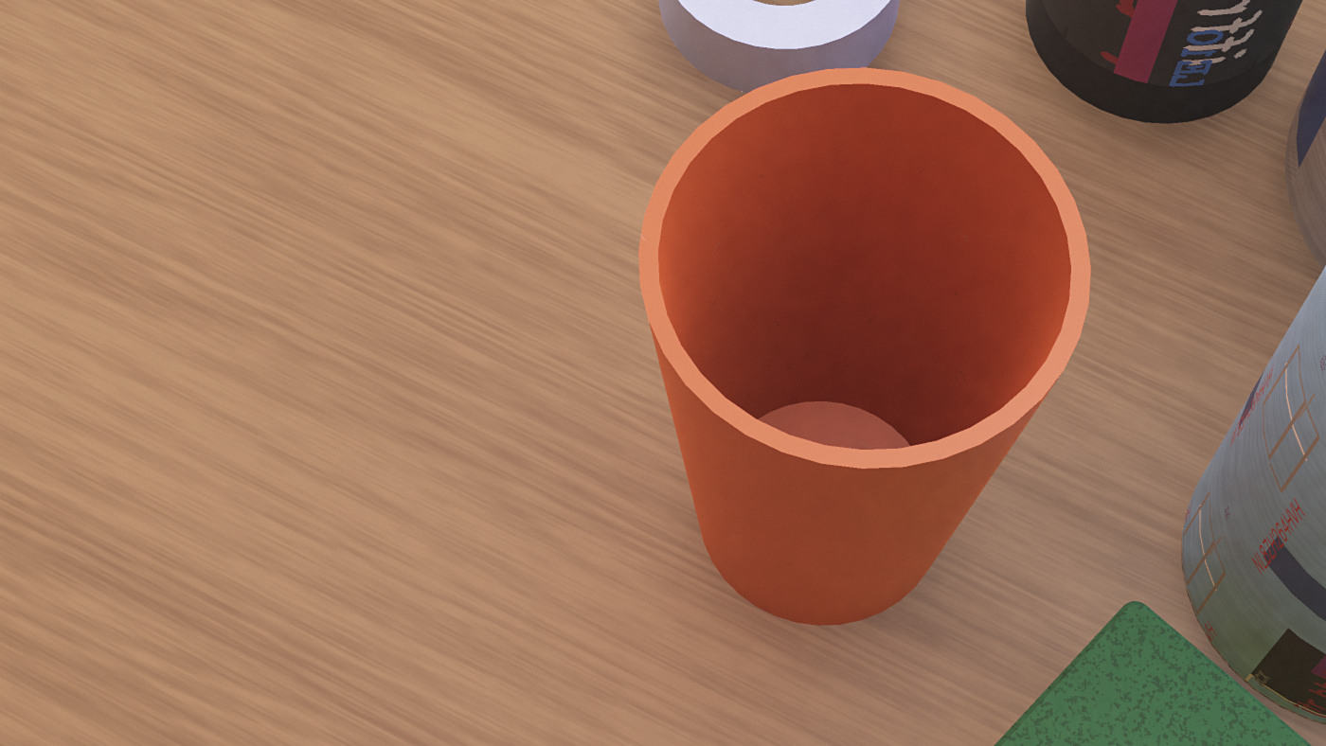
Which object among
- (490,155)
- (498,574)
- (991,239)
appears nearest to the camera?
(991,239)

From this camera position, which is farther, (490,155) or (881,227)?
(490,155)

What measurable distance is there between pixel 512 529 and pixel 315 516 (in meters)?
0.039

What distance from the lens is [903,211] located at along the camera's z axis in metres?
0.381

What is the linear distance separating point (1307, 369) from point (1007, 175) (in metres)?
0.056

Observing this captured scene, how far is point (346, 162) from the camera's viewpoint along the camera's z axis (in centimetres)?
47.0

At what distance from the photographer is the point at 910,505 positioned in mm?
349

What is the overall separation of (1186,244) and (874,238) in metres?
0.102

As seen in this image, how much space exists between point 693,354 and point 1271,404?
9.9 centimetres

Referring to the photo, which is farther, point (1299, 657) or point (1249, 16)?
point (1249, 16)

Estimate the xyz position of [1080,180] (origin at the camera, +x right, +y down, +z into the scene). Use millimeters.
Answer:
(89, -41, 468)

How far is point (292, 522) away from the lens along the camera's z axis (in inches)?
17.17

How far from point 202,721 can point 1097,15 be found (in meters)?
0.228

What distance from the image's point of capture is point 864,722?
0.419 metres

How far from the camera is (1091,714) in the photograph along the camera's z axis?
381 mm

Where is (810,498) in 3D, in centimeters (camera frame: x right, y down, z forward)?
(2.3, 2.0, 34.5)

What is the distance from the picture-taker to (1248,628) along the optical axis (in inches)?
15.80

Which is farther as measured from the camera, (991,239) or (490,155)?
(490,155)

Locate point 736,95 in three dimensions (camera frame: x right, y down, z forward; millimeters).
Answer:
(16, -60, 477)

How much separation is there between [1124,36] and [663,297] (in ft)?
0.500

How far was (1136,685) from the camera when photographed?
1.256ft

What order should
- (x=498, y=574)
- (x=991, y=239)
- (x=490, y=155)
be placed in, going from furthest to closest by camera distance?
(x=490, y=155)
(x=498, y=574)
(x=991, y=239)

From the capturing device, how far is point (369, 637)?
426 millimetres
